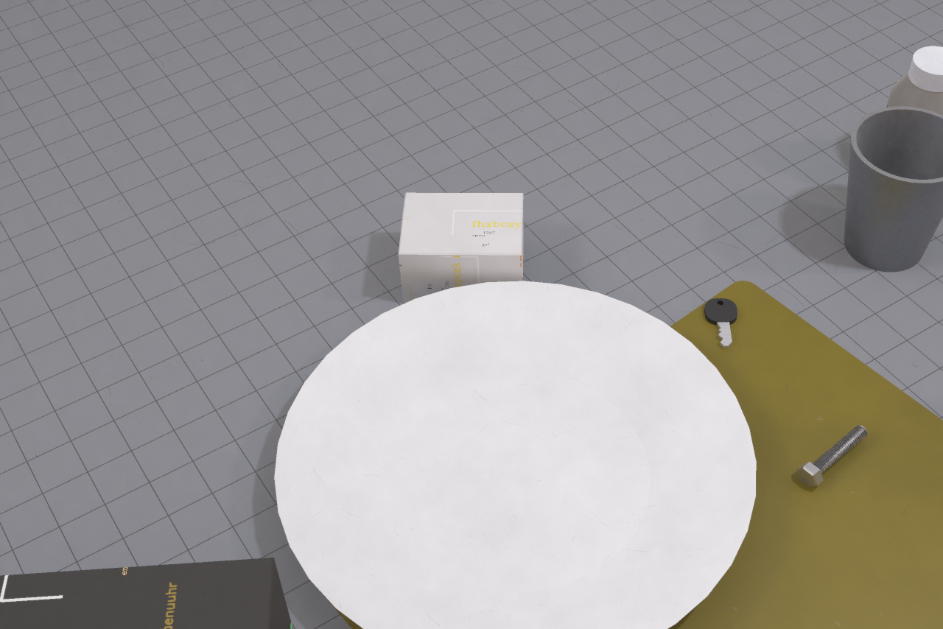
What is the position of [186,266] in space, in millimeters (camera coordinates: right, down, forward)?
(-184, -31, 835)

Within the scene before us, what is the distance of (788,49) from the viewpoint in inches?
38.26

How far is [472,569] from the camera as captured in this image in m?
0.670

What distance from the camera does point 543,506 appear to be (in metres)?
0.695

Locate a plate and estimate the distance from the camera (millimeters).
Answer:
(515, 465), 714 millimeters

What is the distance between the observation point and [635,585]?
652 mm

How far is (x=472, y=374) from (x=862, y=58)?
420 mm

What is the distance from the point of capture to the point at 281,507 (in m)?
0.677

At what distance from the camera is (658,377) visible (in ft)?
2.430

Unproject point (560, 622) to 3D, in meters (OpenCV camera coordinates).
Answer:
(0.044, 0.152, 0.638)

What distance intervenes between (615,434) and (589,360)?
0.053 meters

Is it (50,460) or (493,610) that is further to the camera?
(50,460)

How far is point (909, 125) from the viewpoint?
0.795 metres

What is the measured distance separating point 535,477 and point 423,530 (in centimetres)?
6.9

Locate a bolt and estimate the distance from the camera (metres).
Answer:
[829, 457], 0.704 metres

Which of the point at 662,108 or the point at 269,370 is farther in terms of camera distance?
the point at 662,108

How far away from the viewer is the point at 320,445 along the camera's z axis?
2.339 feet

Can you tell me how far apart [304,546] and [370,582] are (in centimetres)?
3.9
